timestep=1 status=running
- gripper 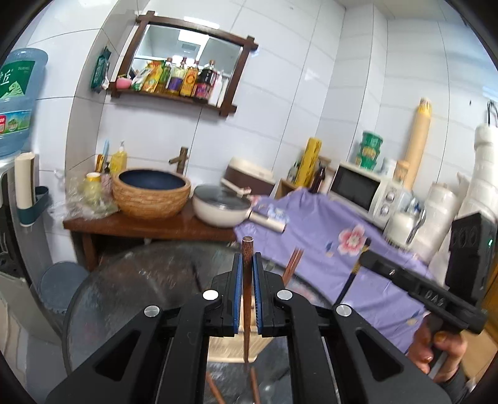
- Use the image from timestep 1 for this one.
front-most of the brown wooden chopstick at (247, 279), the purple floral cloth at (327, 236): the brown wooden chopstick
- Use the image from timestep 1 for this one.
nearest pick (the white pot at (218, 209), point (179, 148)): the white pot at (218, 209)
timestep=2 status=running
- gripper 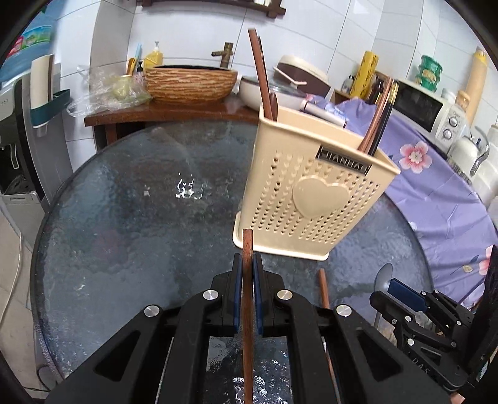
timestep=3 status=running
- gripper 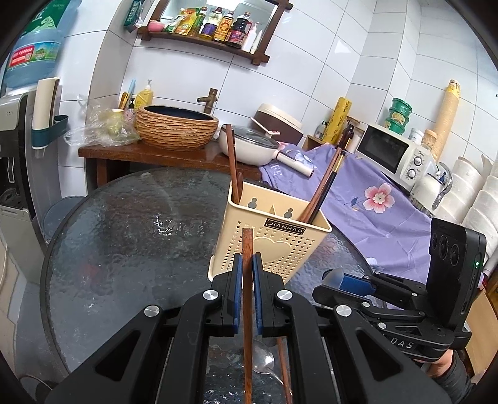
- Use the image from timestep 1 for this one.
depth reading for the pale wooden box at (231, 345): 27.5cm
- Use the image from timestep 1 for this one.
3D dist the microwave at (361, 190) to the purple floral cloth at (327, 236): 33.1cm
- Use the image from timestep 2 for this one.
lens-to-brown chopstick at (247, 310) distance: 11.0cm
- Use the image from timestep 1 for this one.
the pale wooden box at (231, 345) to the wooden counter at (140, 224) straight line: 61.1cm
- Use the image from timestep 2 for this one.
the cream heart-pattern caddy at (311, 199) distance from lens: 16.9cm
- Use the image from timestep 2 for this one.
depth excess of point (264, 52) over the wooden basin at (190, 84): 26.8cm
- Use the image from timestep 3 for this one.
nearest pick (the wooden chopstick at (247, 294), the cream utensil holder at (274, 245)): the wooden chopstick
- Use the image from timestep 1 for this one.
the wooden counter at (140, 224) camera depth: 69.1cm
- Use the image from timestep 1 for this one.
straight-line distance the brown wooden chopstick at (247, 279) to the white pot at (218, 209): 69.4cm
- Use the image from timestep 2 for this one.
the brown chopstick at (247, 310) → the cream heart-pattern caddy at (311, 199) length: 11.1cm
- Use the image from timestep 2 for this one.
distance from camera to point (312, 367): 4.0cm
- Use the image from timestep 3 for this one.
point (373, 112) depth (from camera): 94.6cm
